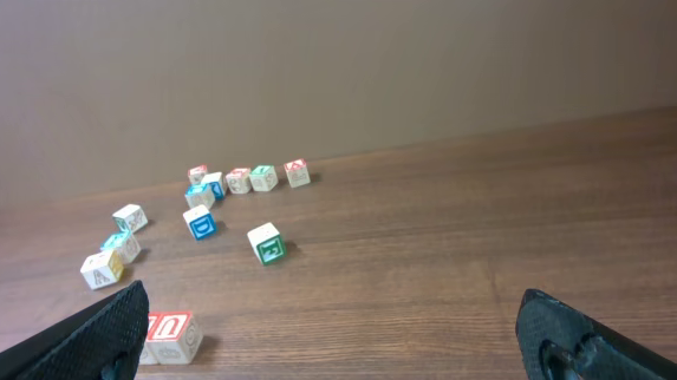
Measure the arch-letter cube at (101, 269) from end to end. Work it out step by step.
Physical span ≈ 3.9 cm
Opposite edges: (96, 253), (107, 285)
Span in pixels = √((107 − 96)² + (285 − 253)²) = 34 px
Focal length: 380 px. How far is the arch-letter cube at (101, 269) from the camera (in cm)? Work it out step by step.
Distance from the camera = focal length × physical span ÷ span in pixels = 380 × 3.9 ÷ 34 = 43.6 cm
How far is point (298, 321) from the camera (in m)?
0.339
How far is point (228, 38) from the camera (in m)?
0.575
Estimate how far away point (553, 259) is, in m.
0.341
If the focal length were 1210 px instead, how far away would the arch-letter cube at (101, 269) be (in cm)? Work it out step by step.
Distance from the camera = focal length × physical span ÷ span in pixels = 1210 × 3.9 ÷ 34 = 138.8 cm
